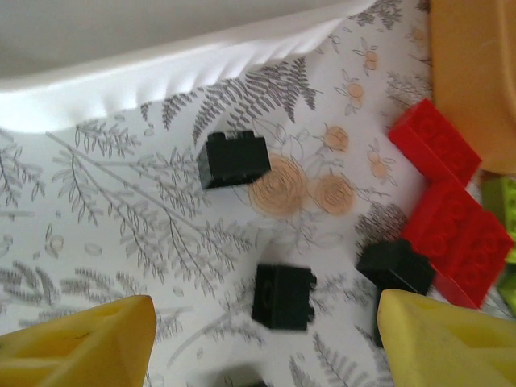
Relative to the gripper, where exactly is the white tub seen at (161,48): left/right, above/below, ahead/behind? 3.9 centimetres to the left, 7.0 centimetres up, 6.0 centimetres forward
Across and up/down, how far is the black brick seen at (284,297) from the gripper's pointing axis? 0.9 centimetres to the right, 3.9 centimetres down
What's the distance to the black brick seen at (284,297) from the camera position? 15.0 centimetres
